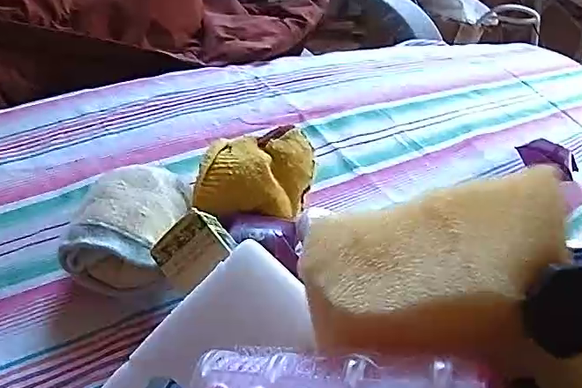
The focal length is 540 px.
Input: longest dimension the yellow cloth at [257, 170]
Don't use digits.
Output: Sixty-six millimetres
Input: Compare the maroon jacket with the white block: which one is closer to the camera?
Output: The white block
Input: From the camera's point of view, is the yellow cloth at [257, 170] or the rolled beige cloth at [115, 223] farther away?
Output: The yellow cloth
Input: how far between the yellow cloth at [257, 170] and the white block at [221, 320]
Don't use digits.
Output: One hundred twelve millimetres
